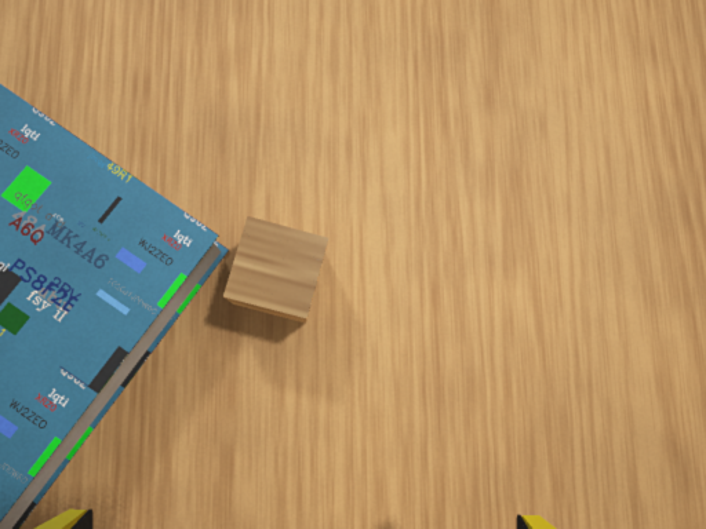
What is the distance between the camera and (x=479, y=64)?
192 millimetres

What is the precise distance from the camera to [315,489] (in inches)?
6.45

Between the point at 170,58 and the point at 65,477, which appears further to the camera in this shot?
the point at 170,58

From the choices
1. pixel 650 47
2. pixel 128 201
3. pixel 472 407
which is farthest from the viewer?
pixel 650 47

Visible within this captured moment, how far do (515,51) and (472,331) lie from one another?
0.335ft

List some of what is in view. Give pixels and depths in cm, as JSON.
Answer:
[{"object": "block", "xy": [276, 269], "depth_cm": 15.0}]

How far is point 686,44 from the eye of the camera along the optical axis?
0.662 ft

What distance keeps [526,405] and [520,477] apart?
0.022 m

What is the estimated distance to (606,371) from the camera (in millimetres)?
179

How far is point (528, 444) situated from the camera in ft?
0.565

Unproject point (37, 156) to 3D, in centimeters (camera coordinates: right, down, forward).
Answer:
(-8.7, -3.0, 15.0)

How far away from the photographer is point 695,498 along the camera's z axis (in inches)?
6.87

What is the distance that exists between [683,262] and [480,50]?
103mm

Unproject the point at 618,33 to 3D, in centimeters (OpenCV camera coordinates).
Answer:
(9.8, -8.6, 20.0)

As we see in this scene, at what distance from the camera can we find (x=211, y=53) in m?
0.183

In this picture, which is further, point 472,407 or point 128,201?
point 472,407

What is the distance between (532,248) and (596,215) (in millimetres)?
26

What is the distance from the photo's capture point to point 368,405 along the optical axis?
0.556 ft
